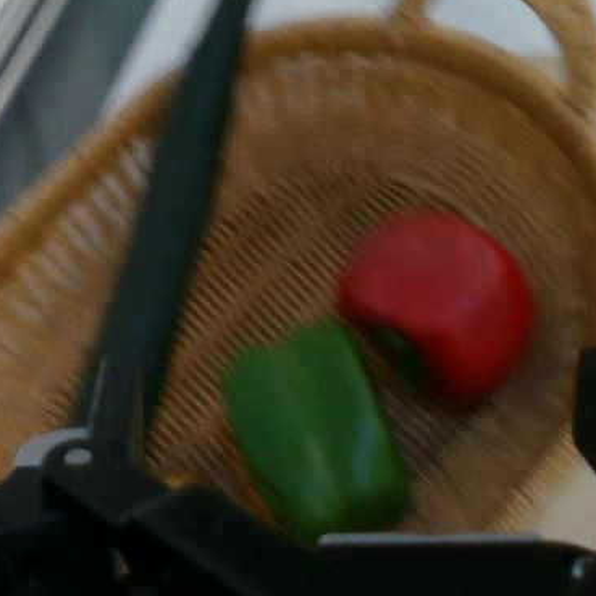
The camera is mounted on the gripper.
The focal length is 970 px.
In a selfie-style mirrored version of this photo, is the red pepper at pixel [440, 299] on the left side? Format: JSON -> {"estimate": "yes"}
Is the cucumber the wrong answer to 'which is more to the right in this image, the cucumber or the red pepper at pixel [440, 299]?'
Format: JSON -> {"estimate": "yes"}
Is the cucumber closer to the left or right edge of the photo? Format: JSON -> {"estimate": "left"}
